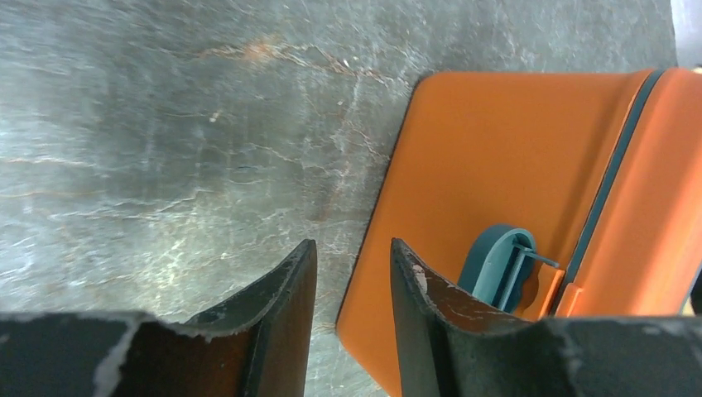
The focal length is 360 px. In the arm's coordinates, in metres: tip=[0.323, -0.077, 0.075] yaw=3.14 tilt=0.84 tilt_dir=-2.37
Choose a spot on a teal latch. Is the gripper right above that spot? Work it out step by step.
Teal latch: at (498, 266)
Spot straight below the gripper: (277, 202)
Gap right in the image ≈ 0.051 m
Gap up in the image ≈ -0.012 m
Image right, in the arm's axes = (cos(yaw), sin(yaw)) = (cos(3.14), sin(3.14)) = (-1.000, 0.002)
Image up, in the arm's axes = (-sin(yaw), cos(yaw)) = (-0.002, -1.000)
Move = gap right × image right + gap up × image up = 0.051 × (-1.000, 0.002) + (-0.012) × (-0.002, -1.000) = (-0.051, 0.012) m
New position = tip + move = (0.323, -0.077) + (-0.051, 0.012) = (0.272, -0.065) m
Length of the move = √((-0.051)² + 0.012²) = 0.052 m
Lined up (within 0.02 m)? 0.052 ≥ 0.02, so no
